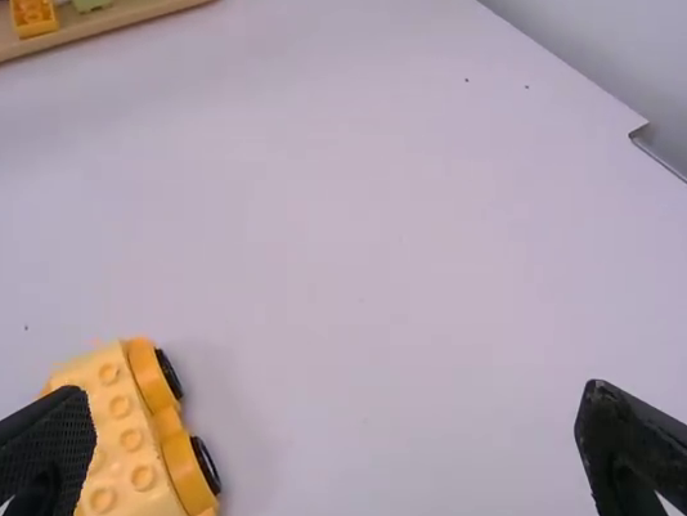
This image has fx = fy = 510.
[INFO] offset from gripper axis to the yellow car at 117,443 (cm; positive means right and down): (-8.6, 9.3)
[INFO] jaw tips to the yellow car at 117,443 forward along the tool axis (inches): 2.8
